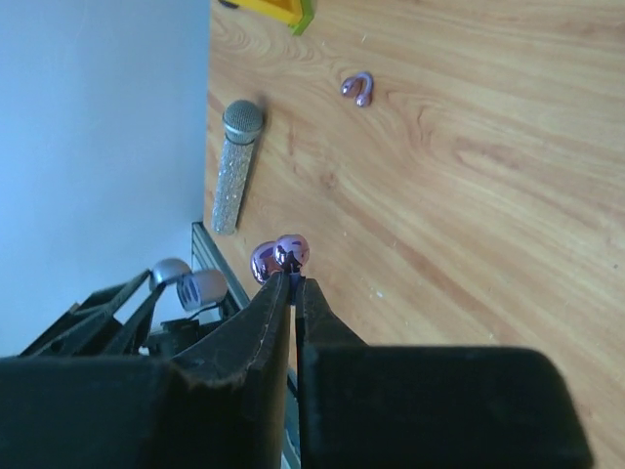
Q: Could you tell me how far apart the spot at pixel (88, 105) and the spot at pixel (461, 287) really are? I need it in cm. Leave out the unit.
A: 68.1
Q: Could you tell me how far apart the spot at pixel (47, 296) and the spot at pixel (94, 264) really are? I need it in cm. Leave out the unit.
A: 11.1
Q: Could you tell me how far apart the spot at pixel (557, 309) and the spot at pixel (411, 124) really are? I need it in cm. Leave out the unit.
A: 16.1
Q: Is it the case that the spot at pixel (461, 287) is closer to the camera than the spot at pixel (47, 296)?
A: yes
